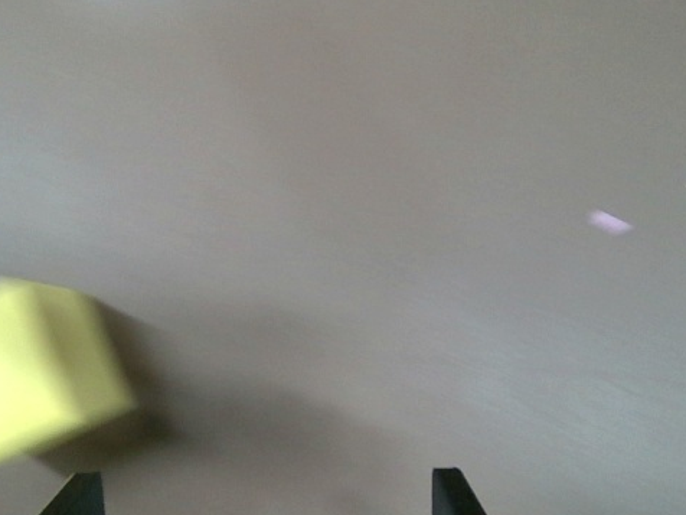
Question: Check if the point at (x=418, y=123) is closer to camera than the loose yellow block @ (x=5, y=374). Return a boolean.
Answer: false

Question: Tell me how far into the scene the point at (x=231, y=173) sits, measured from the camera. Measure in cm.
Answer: 28.8 centimeters

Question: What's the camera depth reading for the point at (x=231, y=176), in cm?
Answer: 28.8 centimeters

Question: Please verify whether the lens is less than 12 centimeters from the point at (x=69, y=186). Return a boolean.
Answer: false

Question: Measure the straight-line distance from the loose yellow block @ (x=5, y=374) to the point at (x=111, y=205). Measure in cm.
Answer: 10.6 centimeters

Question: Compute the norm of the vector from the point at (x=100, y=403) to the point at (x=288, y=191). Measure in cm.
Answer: 13.7 centimeters

